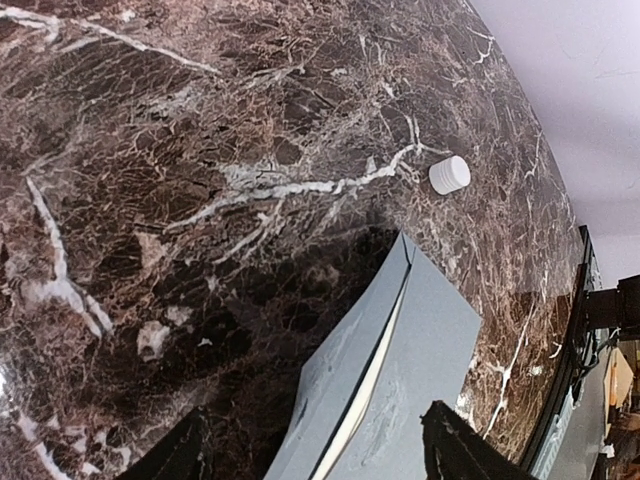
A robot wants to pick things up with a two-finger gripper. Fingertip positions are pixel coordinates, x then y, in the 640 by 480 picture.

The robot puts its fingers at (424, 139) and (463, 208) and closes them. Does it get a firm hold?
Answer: Yes

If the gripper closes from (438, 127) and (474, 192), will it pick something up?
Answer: No

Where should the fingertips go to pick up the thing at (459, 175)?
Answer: [[431, 149], [453, 205]]

